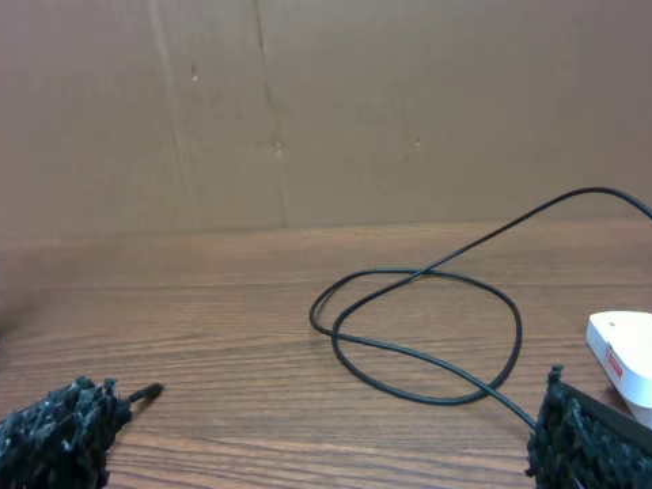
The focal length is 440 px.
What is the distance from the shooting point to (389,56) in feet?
1.81

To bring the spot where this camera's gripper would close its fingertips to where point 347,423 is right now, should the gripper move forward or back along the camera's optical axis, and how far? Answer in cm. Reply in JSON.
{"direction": "forward", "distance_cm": 22.7}

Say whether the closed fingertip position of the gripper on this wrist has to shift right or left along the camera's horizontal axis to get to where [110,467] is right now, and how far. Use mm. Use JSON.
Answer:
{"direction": "left", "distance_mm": 151}

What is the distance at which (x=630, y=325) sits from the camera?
335 millimetres

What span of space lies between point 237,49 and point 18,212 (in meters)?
0.46

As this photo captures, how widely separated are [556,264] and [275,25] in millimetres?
445

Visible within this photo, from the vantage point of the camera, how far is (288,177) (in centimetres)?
63.3

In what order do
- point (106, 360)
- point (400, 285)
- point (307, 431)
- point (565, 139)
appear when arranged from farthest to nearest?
point (565, 139) > point (400, 285) > point (106, 360) > point (307, 431)

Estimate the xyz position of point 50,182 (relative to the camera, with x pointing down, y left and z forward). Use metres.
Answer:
(-0.097, 0.432, 0.691)

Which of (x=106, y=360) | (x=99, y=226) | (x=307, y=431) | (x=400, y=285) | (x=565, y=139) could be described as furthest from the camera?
(x=99, y=226)

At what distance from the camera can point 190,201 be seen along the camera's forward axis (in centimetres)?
66.9

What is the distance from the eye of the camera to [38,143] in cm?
66.7

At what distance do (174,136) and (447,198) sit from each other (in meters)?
0.40

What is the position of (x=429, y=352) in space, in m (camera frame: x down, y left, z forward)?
(0.094, -0.090, 0.382)

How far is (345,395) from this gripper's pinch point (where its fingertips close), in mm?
265

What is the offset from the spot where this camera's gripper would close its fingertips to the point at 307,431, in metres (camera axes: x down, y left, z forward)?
(0.101, 0.014, 0.225)

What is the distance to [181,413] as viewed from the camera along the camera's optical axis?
1.138ft

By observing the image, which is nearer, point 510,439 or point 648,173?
point 510,439

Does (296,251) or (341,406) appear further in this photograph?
(296,251)

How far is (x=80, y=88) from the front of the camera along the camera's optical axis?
62.3cm

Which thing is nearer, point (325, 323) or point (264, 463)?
point (264, 463)

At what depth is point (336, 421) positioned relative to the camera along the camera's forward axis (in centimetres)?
32.5

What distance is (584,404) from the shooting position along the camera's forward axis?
0.08 m

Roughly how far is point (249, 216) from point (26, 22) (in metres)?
0.40

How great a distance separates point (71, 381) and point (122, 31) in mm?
450

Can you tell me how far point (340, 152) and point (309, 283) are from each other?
0.20m

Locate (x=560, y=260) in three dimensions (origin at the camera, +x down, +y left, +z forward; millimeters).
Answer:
(18, -266, 497)
